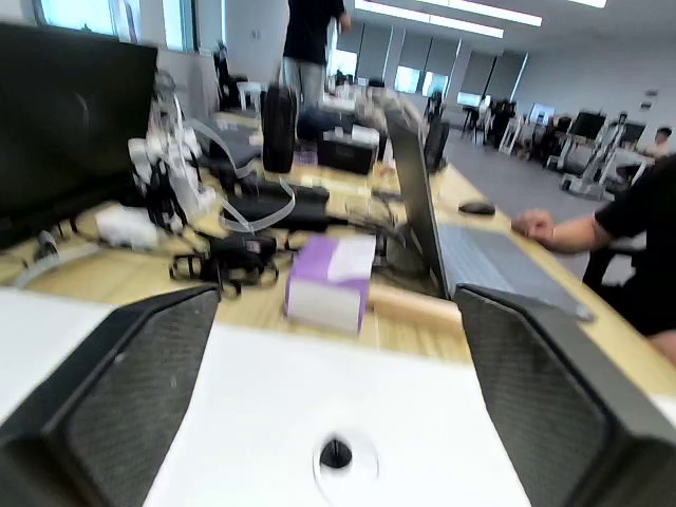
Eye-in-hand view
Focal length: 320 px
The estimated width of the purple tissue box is 9.4 centimetres.
